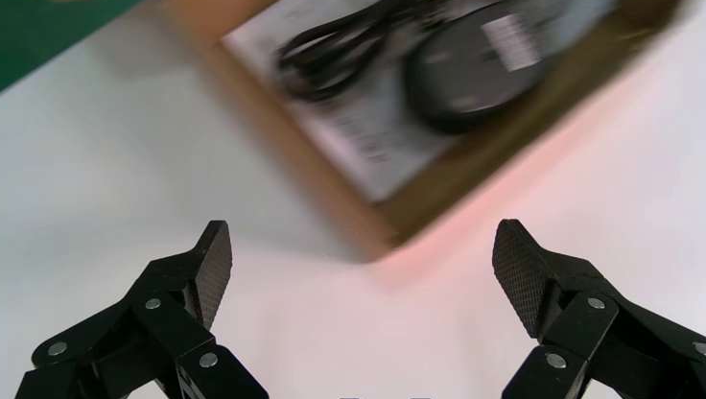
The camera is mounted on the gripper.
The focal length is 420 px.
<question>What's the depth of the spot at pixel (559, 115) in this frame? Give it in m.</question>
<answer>Roughly 0.284 m.</answer>
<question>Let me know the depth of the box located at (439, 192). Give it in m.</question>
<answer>Roughly 0.271 m.</answer>
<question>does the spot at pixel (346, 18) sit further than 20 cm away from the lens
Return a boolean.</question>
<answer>True</answer>
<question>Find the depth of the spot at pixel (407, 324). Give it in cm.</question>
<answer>Roughly 24.2 cm.</answer>
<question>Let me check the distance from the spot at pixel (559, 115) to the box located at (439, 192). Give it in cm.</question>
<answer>Roughly 9.8 cm.</answer>
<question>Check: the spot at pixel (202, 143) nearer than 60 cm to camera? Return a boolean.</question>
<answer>True</answer>
